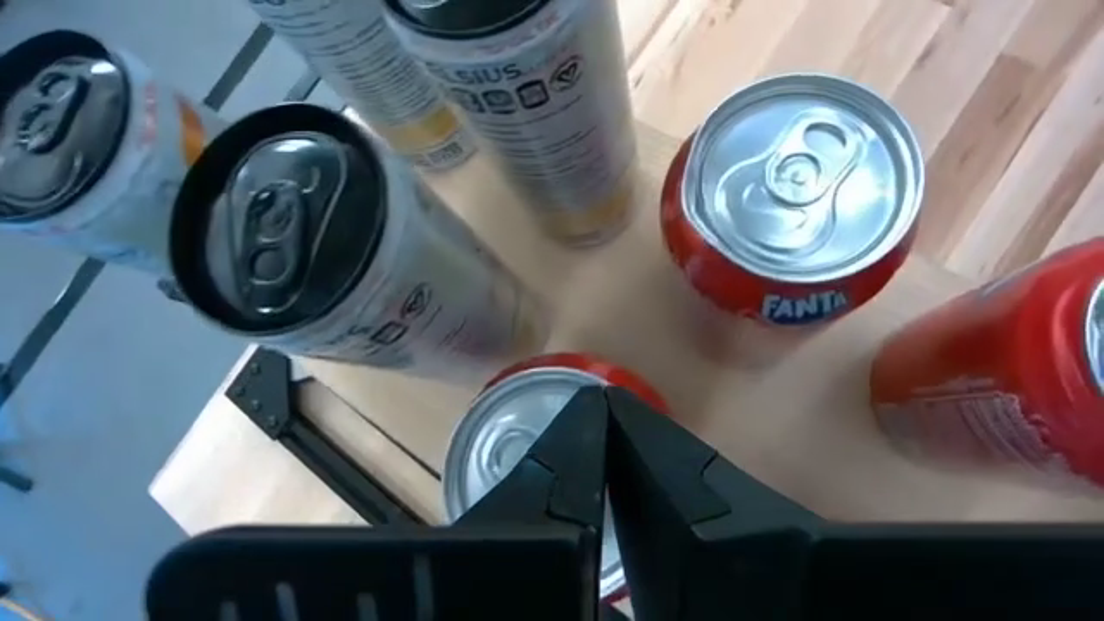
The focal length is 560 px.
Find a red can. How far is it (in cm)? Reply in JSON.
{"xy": [796, 175], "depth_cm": 13.2}
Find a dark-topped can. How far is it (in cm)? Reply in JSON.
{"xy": [332, 264], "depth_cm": 11.6}
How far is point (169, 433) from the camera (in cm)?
147.7
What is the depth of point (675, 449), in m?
0.08
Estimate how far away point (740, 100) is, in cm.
13.9
